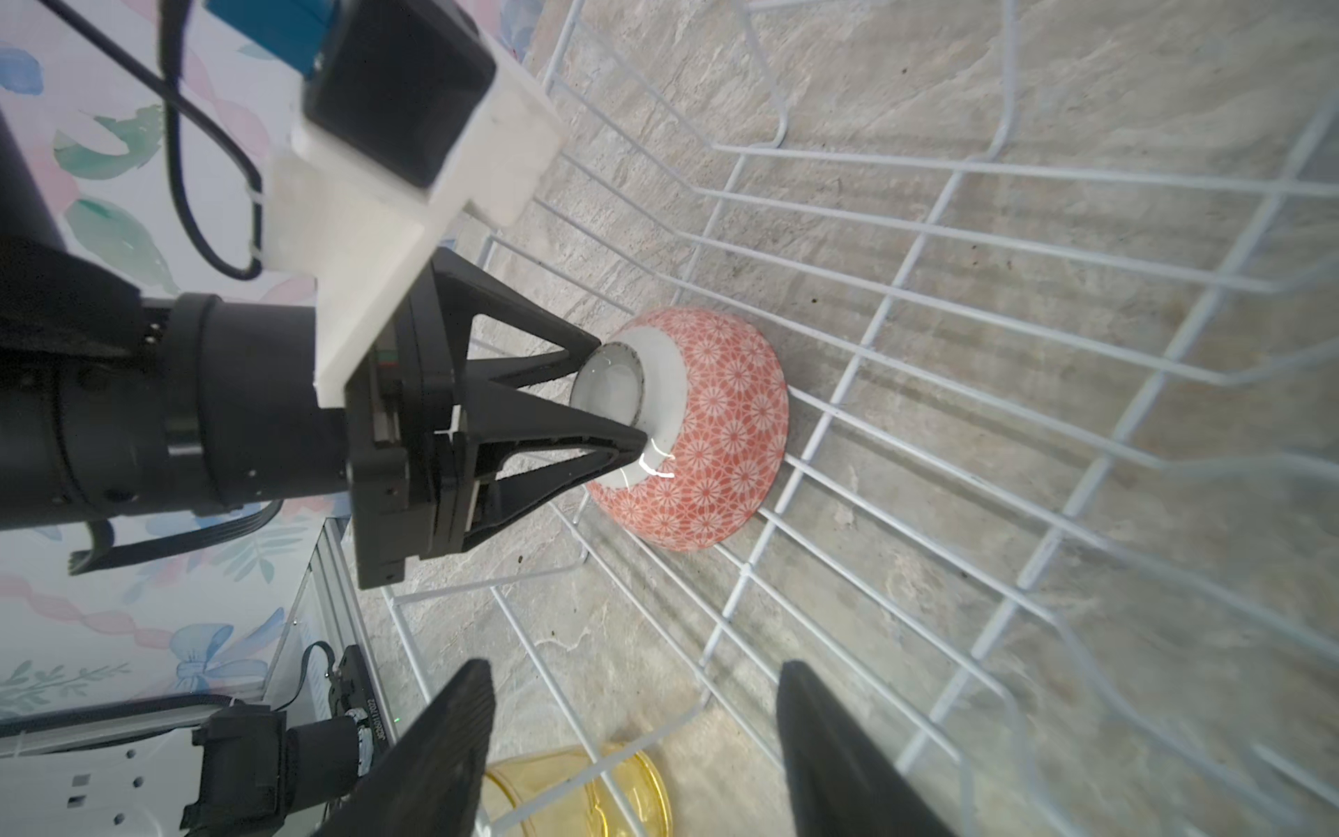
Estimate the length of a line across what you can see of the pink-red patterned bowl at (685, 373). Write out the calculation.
True size ≈ 10.1 cm
Edges: (661, 309), (709, 545)
Size in pixels = sqrt((709 - 661)^2 + (545 - 309)^2) = 241 px
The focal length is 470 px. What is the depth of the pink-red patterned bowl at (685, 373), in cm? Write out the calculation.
Depth = focal length * true size / size in pixels = 470 * 10.1 / 241 = 19.7 cm
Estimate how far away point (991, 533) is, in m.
0.17
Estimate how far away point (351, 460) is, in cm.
11.5
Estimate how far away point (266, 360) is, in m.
0.13
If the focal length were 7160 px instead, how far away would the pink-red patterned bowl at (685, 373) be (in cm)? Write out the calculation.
Depth = focal length * true size / size in pixels = 7160 * 10.1 / 241 = 300.1 cm
